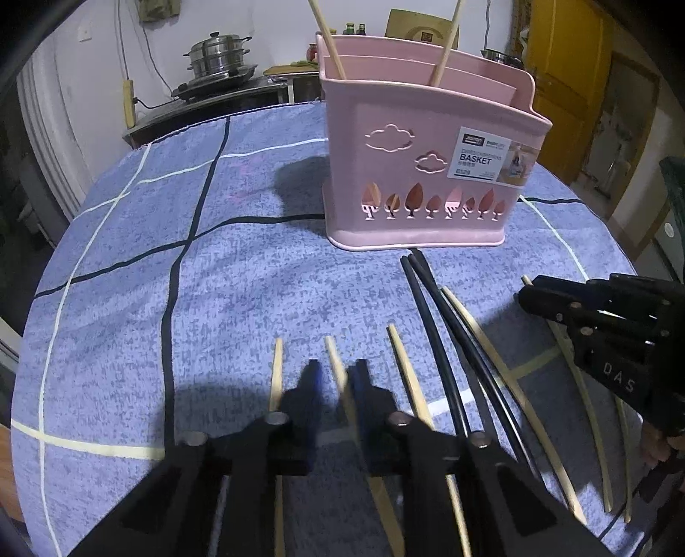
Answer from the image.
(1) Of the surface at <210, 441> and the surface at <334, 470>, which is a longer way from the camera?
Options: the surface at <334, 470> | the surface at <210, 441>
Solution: the surface at <334, 470>
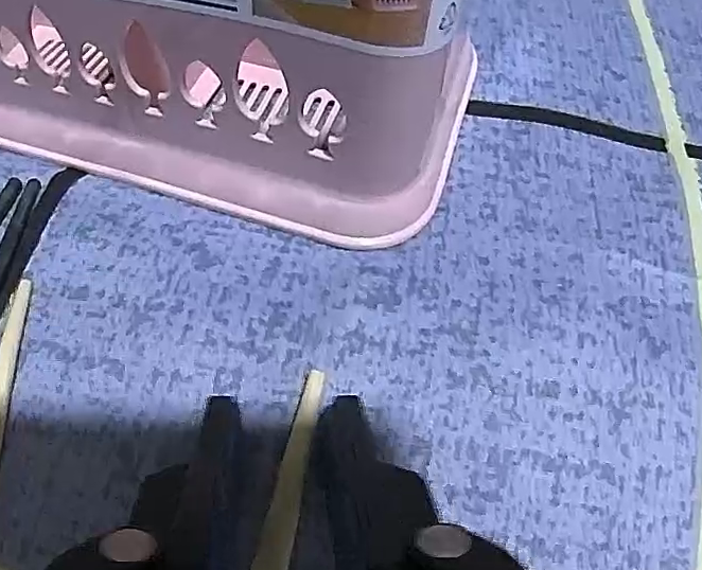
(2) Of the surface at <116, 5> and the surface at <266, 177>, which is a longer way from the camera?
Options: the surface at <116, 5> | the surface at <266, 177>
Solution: the surface at <266, 177>
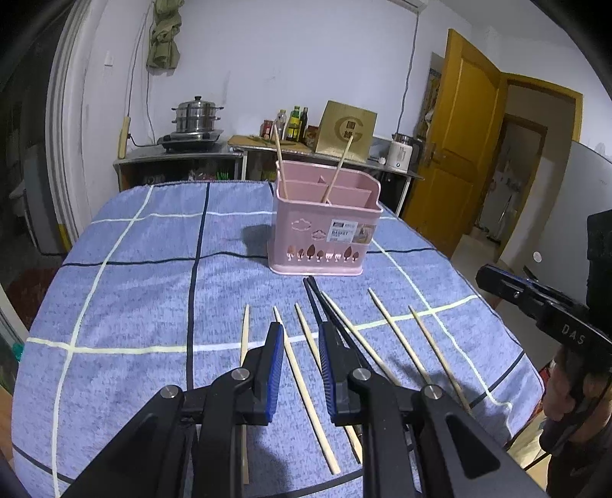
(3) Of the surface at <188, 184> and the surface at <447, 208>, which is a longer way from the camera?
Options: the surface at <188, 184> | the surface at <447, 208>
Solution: the surface at <447, 208>
